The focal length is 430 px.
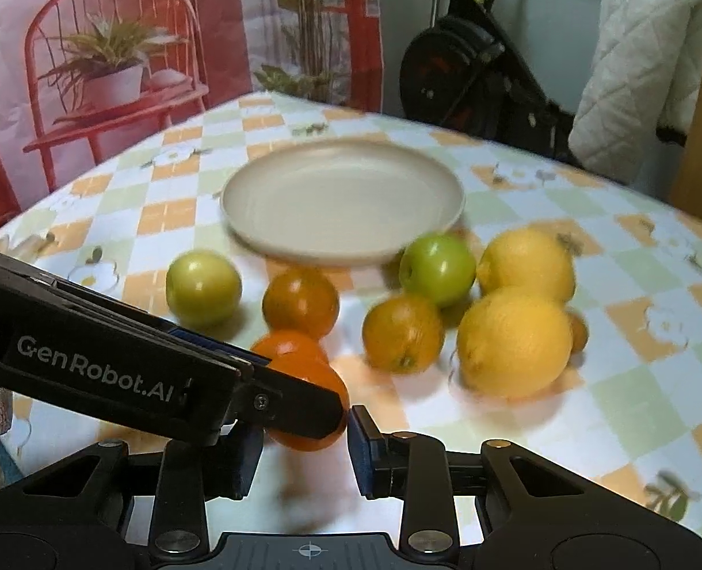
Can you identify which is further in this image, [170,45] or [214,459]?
[170,45]

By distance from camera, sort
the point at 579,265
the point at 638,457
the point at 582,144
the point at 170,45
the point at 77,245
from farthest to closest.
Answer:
the point at 170,45
the point at 582,144
the point at 77,245
the point at 579,265
the point at 638,457

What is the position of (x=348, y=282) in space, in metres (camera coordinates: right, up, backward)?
(-0.001, 0.002, -0.292)

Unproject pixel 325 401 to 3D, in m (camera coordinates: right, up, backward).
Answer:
(-0.007, -0.035, -0.127)

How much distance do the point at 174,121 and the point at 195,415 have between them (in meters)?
1.029

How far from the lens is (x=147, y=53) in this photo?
80.1cm

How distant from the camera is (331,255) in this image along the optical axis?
27.1cm

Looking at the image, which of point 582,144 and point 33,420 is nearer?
point 33,420

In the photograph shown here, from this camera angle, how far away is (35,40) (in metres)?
0.626

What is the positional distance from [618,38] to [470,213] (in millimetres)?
602

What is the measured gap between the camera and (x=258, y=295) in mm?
282

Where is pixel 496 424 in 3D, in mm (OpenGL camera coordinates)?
(77, -71, -207)

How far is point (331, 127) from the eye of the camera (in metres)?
0.521

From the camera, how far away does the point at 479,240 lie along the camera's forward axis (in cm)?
33.0

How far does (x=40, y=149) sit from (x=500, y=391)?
104.2cm

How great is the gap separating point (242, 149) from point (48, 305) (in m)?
0.441

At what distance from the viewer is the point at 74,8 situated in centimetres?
63.8

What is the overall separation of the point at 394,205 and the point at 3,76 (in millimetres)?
911

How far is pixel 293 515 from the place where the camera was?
172mm

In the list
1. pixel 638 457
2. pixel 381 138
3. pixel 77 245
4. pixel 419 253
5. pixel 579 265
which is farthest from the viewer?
pixel 381 138

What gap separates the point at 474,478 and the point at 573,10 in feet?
4.765

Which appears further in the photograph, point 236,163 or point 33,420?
point 236,163

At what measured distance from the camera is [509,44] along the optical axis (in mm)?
1010
